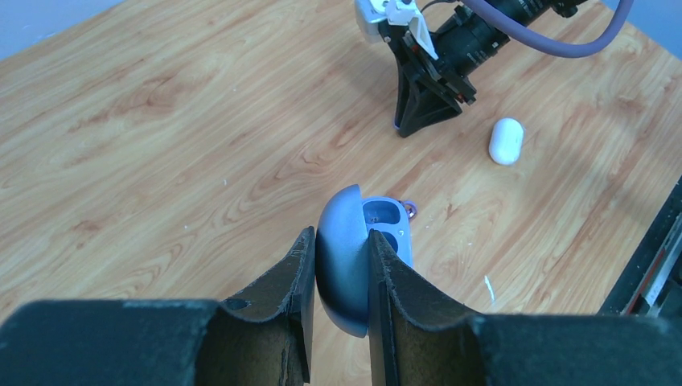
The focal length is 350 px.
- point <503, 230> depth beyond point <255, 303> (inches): 13.7
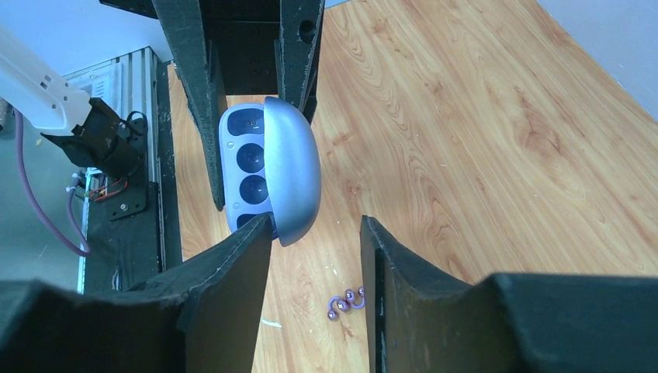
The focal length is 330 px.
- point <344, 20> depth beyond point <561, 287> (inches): 24.8
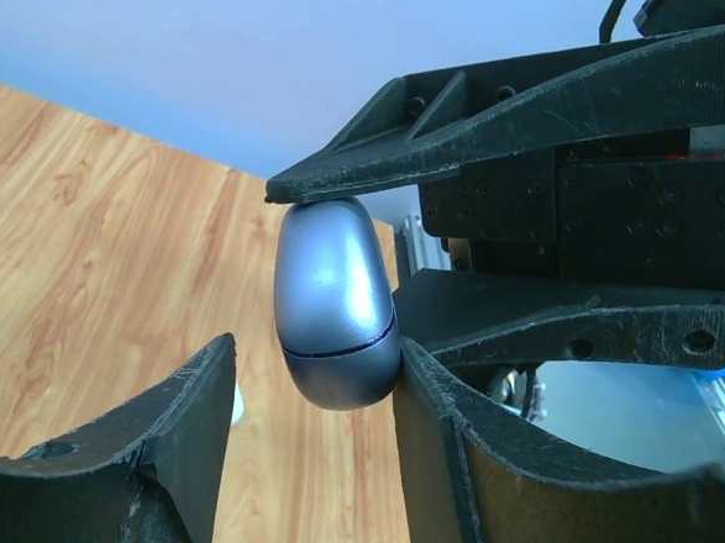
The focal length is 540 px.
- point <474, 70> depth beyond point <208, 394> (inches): 2.7
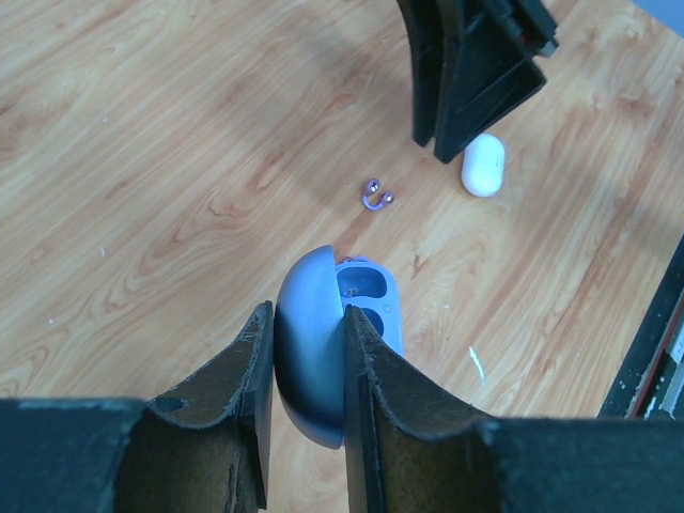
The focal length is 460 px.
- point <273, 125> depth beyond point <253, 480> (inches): 13.8
